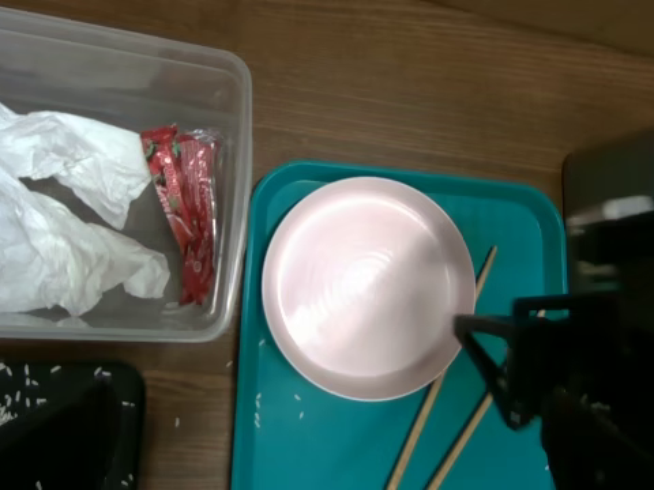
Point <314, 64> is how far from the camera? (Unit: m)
0.412
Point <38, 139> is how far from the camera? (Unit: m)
0.316
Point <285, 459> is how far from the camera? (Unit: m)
0.352
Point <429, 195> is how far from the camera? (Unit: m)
0.414
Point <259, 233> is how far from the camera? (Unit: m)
0.372
